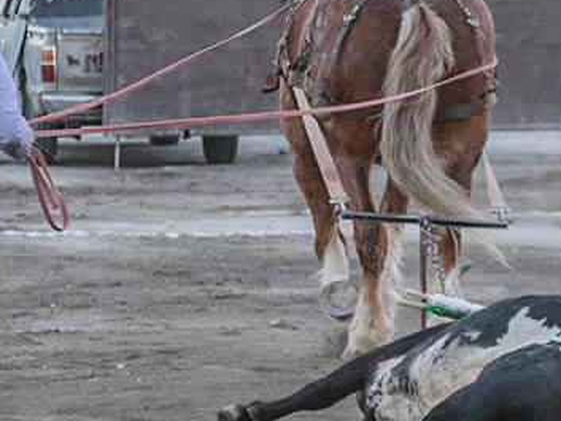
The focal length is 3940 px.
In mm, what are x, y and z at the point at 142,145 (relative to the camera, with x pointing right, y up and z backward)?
(-1524, 718, -43391)

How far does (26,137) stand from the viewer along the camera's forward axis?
43.9ft

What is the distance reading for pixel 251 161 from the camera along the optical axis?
40186 millimetres

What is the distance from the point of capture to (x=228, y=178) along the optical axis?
36.7 m

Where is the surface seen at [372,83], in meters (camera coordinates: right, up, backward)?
(0.42, 0.58, -18.05)

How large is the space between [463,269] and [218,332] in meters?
1.68

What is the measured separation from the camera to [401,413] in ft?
42.2

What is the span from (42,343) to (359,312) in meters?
1.90

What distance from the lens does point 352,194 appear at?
1849 centimetres

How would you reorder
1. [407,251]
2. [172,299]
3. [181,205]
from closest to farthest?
1. [172,299]
2. [407,251]
3. [181,205]

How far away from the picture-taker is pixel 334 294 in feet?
63.6

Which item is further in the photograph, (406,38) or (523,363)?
(406,38)

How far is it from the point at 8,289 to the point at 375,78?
5.85 m

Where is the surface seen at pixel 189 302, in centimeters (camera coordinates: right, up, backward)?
(-52, -53, -2245)

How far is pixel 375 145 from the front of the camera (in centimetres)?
1841

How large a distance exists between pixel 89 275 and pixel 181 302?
7.56 feet

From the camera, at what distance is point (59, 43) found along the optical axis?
37633 millimetres

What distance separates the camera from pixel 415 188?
17055mm

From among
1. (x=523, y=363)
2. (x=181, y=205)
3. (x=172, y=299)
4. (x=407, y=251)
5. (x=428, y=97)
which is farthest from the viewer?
(x=181, y=205)

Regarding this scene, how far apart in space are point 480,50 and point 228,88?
20040mm

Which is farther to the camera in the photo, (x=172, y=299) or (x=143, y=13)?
(x=143, y=13)

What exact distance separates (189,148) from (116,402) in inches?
1069

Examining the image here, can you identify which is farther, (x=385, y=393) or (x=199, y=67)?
(x=199, y=67)
